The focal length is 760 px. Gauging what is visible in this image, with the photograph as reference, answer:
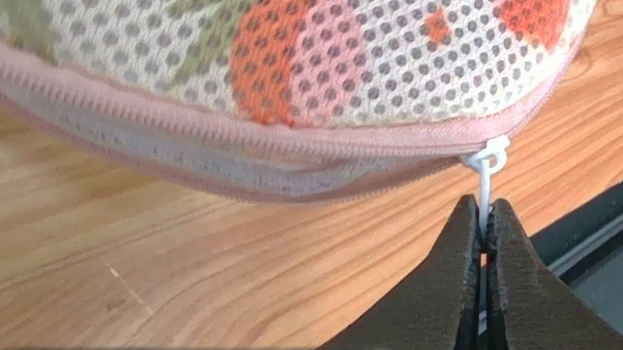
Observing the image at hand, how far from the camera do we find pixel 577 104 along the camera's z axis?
0.934 feet

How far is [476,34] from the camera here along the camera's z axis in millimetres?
136

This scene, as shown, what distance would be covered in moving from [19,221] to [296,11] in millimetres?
80

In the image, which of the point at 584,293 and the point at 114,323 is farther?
the point at 584,293

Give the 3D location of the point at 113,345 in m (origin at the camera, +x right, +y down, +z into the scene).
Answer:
(-0.042, 0.038, 0.185)

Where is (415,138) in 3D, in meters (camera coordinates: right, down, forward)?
(0.018, -0.006, 0.132)

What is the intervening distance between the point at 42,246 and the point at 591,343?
0.129 metres

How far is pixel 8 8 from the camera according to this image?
11.8cm

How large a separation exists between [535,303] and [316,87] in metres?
0.054

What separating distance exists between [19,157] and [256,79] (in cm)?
6.9

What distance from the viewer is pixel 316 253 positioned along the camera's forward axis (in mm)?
215

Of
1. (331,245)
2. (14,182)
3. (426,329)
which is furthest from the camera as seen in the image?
(331,245)

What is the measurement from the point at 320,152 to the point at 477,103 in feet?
0.103

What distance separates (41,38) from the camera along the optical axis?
11.8 cm

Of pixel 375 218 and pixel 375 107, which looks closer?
pixel 375 107

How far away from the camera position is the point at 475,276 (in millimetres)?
103

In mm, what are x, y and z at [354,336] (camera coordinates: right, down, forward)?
(5, 18, 86)

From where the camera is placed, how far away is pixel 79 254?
17.9 centimetres

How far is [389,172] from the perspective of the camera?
0.135 meters

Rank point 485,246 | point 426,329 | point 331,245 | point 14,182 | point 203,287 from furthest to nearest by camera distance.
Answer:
point 331,245, point 203,287, point 14,182, point 485,246, point 426,329

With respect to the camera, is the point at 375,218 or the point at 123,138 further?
the point at 375,218

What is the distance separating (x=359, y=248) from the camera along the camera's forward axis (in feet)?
0.734
